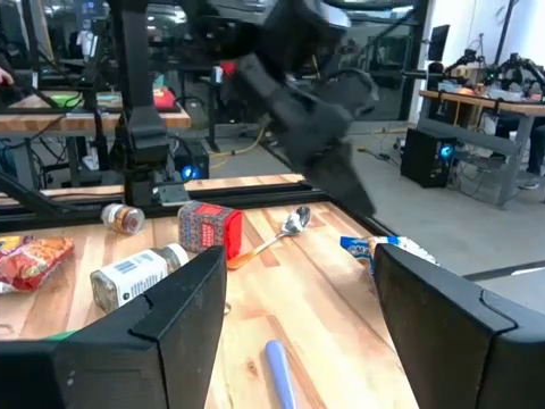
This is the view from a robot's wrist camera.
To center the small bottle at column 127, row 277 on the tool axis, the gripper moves 172 mm to the left and 166 mm down.
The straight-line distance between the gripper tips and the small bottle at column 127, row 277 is 351 mm.
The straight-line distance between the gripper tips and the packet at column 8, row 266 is 438 mm.
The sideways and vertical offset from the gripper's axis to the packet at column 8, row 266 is 311 mm to the left and 158 mm down.
